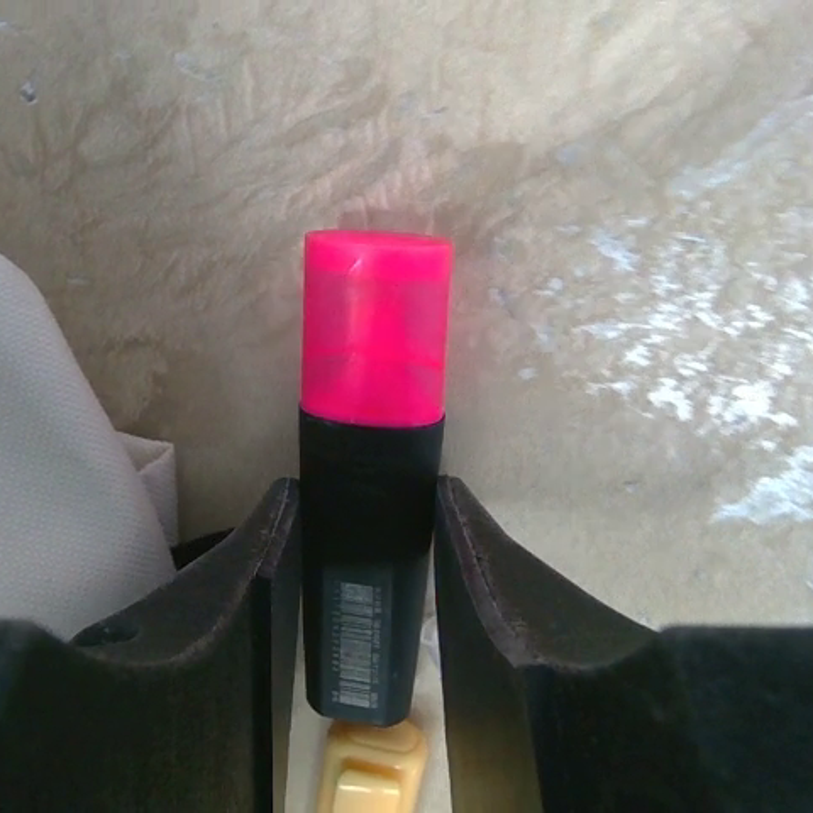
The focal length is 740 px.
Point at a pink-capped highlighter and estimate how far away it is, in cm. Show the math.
Pixel: (371, 492)
Opposite edges: (301, 476), (438, 480)
Size in pixels = sqrt((438 - 301)^2 + (480 - 476)^2) = 137 px
Real size: about 2.6 cm
Distance = focal length * real size / size in pixels = 740 * 2.6 / 137 = 14.0 cm
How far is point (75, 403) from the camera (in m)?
0.118
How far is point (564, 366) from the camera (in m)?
0.143
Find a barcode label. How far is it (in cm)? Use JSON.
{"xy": [353, 629], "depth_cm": 14.9}
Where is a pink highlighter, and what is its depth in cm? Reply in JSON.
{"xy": [375, 339], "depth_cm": 12.6}
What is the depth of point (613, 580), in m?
0.157
